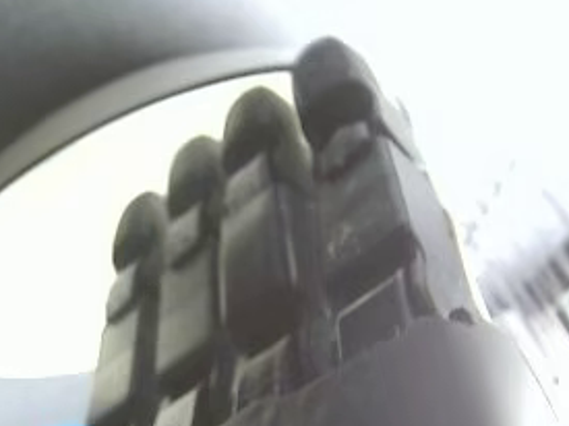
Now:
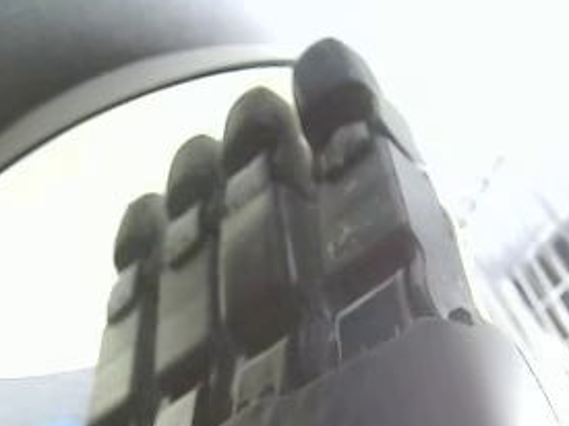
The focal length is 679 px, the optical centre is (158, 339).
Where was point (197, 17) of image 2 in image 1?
[219, 20]
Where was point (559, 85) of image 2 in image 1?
out of view
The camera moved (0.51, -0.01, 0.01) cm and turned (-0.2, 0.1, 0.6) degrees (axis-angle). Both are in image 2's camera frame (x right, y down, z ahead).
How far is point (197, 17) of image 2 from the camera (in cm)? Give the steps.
Same point in image 1: (219, 20)
Lens distortion: small
With the camera's turn undone = (219, 20) rotated by (0.2, -0.1, -0.6) degrees = (215, 17)
Shift in x = 215 - 197 = 18 px
Pixels from centre = 215 - 158 = 57 px
Depth = (focal length * move right - pixels from centre * move ahead) / shift = (679 * 0.51 - 57 * 0.01) / 18 = (346.29 - 0.57) / 18 = 345.72 / 18 = 19.2 cm
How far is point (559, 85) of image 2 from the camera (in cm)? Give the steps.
Same point in image 1: out of view, so can't triangulate
Estimated depth ~ 31.5 cm
